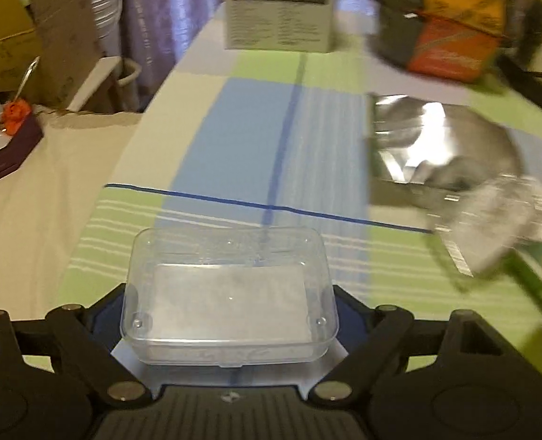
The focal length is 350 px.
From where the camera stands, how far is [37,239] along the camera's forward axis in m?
0.511

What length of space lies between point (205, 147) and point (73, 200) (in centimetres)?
42.2

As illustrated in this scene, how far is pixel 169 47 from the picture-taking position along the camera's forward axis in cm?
136.0

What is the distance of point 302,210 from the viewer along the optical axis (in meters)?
0.245

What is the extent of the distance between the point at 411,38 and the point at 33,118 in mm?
785

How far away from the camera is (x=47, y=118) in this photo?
0.736 meters

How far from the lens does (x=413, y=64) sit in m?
0.377

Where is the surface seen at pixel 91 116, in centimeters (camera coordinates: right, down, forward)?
(-42.5, -24.8, 74.2)

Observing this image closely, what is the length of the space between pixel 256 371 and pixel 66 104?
0.978 meters

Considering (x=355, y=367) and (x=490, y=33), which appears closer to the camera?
(x=355, y=367)

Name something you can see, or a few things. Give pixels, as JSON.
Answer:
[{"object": "clear plastic container", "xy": [230, 305]}]

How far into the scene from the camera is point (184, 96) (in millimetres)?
323

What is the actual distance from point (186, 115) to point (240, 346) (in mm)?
244

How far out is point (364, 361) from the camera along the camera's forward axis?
0.074 meters

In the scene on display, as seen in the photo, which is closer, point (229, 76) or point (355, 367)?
point (355, 367)

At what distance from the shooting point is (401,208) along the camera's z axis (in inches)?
9.92

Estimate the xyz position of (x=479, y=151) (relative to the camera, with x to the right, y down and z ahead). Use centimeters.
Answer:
(16.1, -5.0, 23.2)

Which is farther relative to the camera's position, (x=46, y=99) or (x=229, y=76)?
(x=46, y=99)
